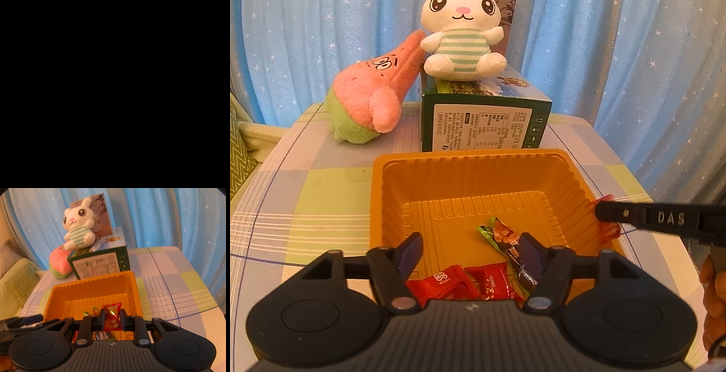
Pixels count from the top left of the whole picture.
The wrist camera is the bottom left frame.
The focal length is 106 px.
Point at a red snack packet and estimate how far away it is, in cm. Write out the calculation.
Pixel: (112, 315)
Endpoints: (111, 303), (113, 330)
Apparent size = √((113 - 111)² + (330 - 303)²) = 27 px
Physical size ≈ 3.7 cm
Depth = focal length × physical size / apparent size = 106 × 3.7 / 27 = 14.5 cm
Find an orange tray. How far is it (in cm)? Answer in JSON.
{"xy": [90, 287], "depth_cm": 31.2}
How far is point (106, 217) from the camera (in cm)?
34.4
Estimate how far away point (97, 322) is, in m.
0.09
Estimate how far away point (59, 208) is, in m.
0.51
